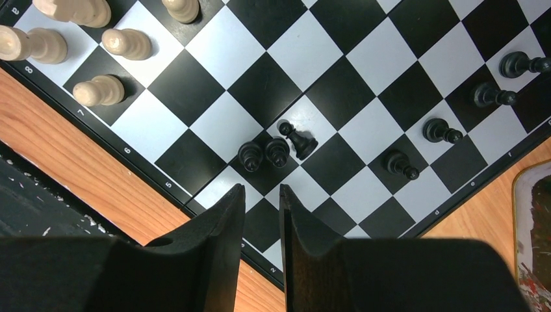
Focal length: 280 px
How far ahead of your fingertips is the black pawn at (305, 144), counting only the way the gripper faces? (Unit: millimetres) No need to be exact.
27 millimeters

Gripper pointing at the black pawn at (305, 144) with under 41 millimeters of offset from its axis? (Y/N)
Y

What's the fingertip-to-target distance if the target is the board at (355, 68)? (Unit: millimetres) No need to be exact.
89 millimeters

